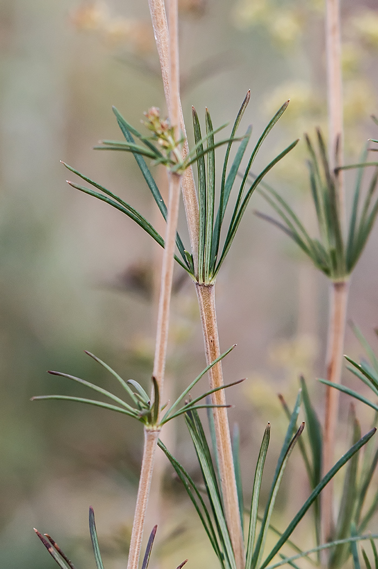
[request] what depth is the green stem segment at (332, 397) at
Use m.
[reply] 0.122
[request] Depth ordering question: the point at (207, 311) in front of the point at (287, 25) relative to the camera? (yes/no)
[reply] Yes
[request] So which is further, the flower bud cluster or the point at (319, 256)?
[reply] point at (319, 256)
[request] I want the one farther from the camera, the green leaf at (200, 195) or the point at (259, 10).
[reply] point at (259, 10)
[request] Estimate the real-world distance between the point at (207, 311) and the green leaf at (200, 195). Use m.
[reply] 0.015
